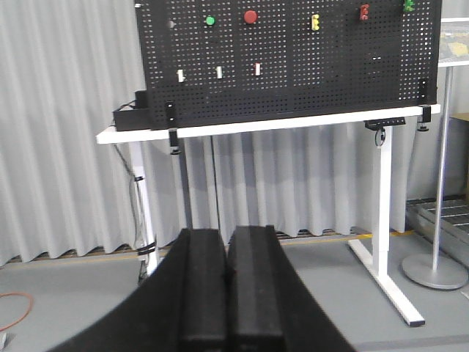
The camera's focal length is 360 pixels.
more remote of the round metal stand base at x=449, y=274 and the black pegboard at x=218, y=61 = the round metal stand base
